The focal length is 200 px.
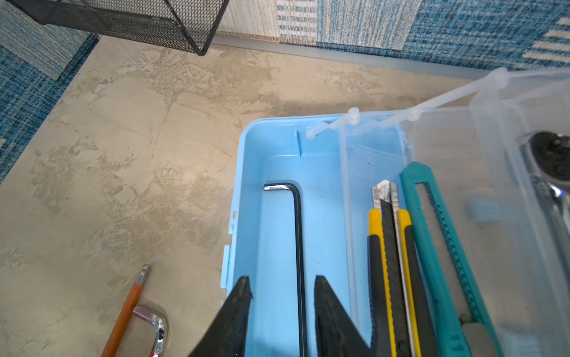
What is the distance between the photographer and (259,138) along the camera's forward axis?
231mm

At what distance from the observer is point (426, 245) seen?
5.46 inches

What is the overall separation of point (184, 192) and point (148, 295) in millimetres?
125

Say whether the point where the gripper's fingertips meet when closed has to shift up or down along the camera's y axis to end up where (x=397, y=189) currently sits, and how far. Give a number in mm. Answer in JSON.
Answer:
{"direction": "up", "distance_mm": 40}

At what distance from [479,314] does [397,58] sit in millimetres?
315

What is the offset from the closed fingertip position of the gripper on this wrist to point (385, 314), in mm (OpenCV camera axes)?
(68, 33, 35)

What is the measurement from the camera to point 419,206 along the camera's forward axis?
14.8 cm

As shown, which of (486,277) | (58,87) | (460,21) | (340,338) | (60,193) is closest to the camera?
(340,338)

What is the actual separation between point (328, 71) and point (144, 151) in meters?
0.308

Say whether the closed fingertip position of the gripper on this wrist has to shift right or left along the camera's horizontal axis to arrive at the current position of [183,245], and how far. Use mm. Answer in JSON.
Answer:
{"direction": "left", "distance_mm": 127}

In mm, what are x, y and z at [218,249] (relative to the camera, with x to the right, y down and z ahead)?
(-79, 85, 251)

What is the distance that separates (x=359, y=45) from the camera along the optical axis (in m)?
0.320

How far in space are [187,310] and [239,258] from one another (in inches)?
4.67

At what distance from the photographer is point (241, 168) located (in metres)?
0.197

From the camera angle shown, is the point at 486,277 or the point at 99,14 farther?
the point at 99,14

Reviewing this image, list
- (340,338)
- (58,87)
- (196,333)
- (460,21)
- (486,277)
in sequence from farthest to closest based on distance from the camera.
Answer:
1. (58,87)
2. (460,21)
3. (196,333)
4. (486,277)
5. (340,338)

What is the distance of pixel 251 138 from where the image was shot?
0.219 metres

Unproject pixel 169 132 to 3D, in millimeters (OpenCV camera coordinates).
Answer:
(-178, -64, 319)

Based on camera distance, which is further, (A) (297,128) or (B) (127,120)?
(B) (127,120)

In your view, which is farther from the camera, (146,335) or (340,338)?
(146,335)

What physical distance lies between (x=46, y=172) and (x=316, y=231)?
0.455 meters

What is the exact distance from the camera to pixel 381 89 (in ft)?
0.913

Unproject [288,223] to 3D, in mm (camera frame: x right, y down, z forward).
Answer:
(7, 54, 244)

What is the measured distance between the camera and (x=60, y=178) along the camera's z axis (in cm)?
33.0

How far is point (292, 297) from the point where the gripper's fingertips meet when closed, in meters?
0.145

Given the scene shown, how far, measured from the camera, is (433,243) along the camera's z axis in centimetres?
14.2

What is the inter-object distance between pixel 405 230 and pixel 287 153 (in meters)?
0.162
